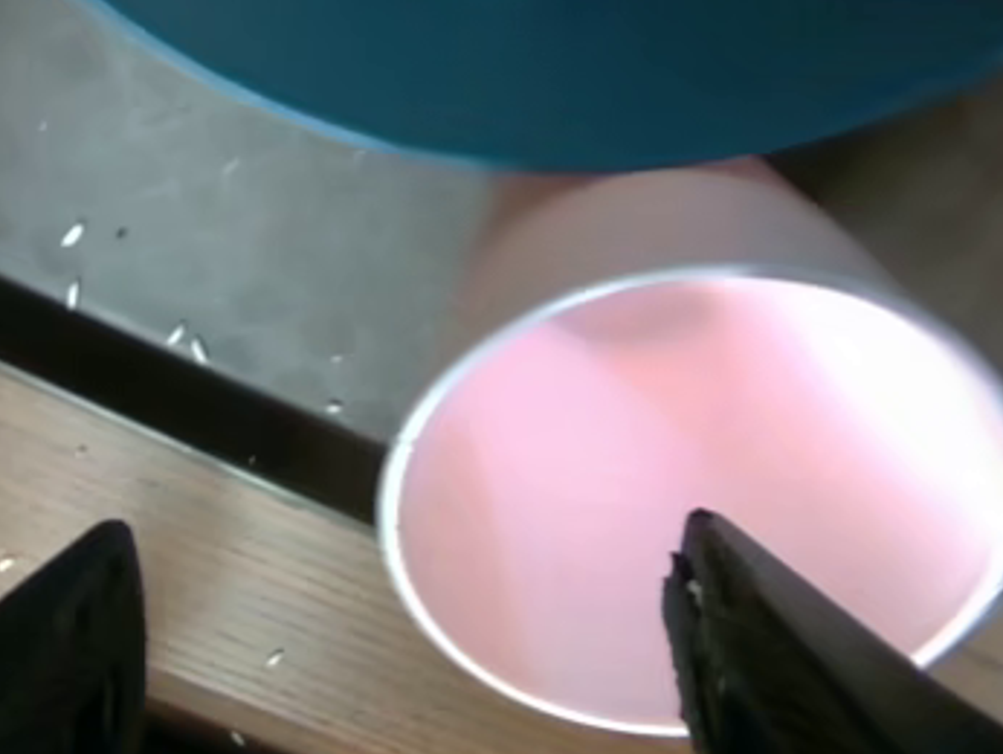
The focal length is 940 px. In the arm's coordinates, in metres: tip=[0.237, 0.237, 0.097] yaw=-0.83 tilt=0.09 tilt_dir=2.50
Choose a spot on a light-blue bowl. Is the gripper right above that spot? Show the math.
Light-blue bowl: pixel (546, 36)
Where the gripper would land: (408, 454)
Gap right in the image ~ 0.017 m
Gap up in the image ~ 0.038 m
Image right, in the arm's axes = (cos(yaw), sin(yaw)) = (cos(-0.83), sin(-0.83)) = (0.675, -0.738)
Image up, in the arm's axes = (-sin(yaw), cos(yaw)) = (0.738, 0.675)
Move = gap right * image right + gap up * image up = 0.017 * (0.675, -0.738) + 0.038 * (0.738, 0.675) = (0.040, 0.013) m
New position = tip + move = (0.237, 0.237) + (0.040, 0.013) = (0.277, 0.250) m
Length of the move = sqrt(0.040**2 + 0.013**2) = 0.042 m
Lined up (within 0.02 m)? 0.042 >= 0.02, so no
